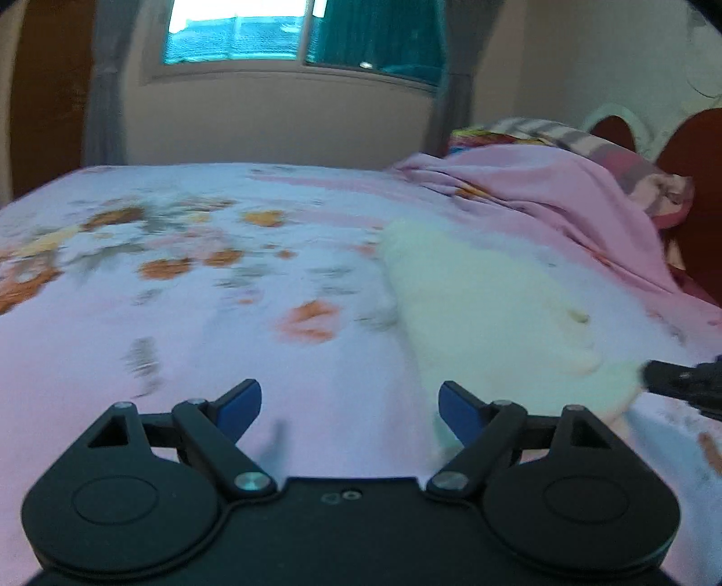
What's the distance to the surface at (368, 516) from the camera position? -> The depth is 51mm.
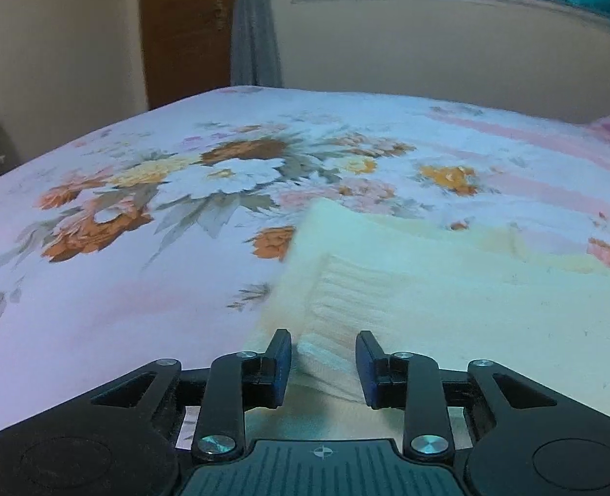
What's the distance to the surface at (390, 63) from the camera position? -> The depth is 1431mm.
